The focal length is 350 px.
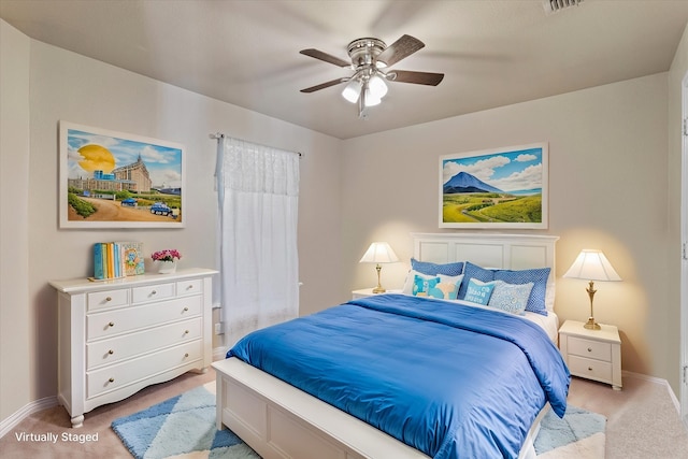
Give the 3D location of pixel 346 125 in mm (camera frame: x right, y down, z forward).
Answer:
(33, -1285, 4277)

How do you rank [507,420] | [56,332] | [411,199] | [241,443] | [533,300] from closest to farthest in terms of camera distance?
[507,420] → [241,443] → [56,332] → [533,300] → [411,199]

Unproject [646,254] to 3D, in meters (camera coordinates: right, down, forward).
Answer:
(2.52, 0.21, 2.89)

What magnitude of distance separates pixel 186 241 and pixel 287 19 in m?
2.13

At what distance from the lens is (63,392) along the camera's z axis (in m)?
2.40

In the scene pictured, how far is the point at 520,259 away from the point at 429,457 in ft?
8.44

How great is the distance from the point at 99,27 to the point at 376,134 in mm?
3103

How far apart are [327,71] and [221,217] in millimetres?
1737

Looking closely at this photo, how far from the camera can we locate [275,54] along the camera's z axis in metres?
2.55

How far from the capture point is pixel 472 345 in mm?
2062

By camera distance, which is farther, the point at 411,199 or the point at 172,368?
the point at 411,199

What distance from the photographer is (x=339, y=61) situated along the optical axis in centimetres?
213

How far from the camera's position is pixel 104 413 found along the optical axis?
242cm

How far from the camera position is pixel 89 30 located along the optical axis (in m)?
2.28

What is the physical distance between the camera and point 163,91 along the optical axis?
3096 mm

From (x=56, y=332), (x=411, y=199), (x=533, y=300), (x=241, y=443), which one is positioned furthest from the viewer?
(x=411, y=199)

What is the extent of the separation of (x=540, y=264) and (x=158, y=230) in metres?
3.54

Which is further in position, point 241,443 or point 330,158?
point 330,158

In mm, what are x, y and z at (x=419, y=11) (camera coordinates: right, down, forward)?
(445, -1282, 2039)

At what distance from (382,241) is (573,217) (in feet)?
7.01

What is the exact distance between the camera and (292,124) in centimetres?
423

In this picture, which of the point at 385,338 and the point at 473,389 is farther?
the point at 385,338

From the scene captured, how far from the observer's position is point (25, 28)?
7.42 ft
